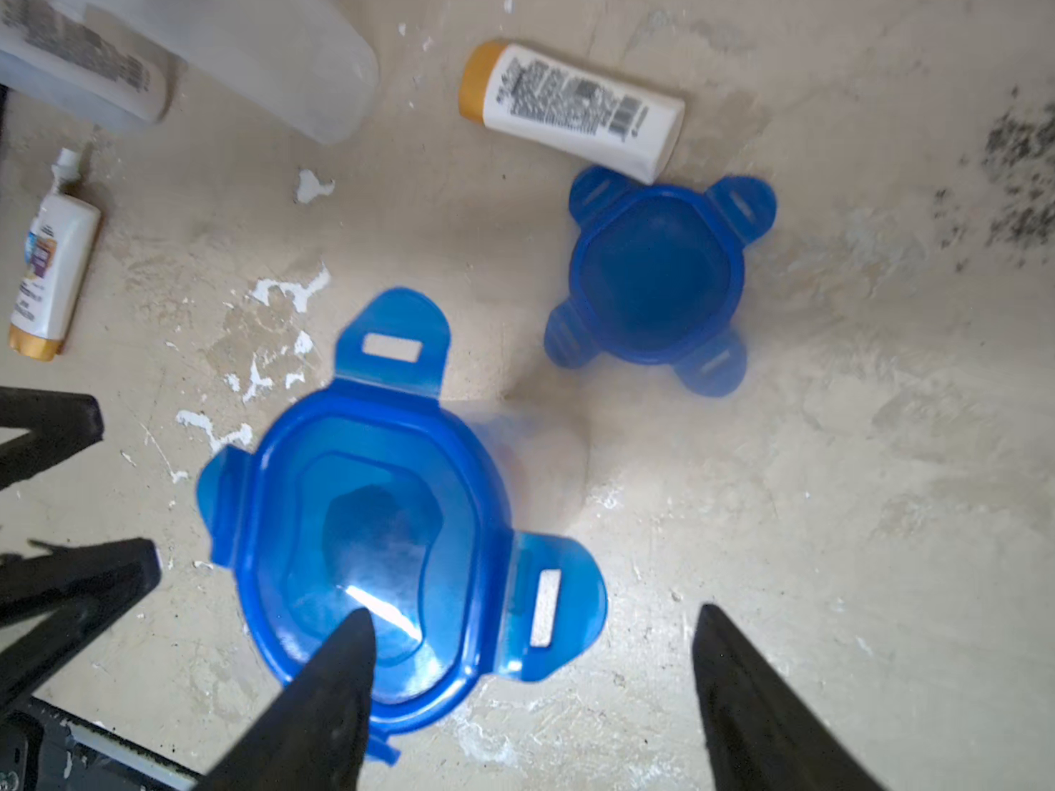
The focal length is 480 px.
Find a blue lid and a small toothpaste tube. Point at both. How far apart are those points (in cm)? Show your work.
Blue lid: pixel (655, 277), depth ≈ 24.5 cm
Small toothpaste tube: pixel (526, 95), depth ≈ 25.1 cm
Offset in the image plane ≈ 11.0 cm
Depth offset = 25.1 - 24.5 = 0.6 cm
Distance = √(offset in the image plane² + depth offset²) = √(11.0² + 0.6²) = 11.0 cm
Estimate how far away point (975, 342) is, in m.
0.209
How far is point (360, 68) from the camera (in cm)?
29.0
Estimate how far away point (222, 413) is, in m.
0.337
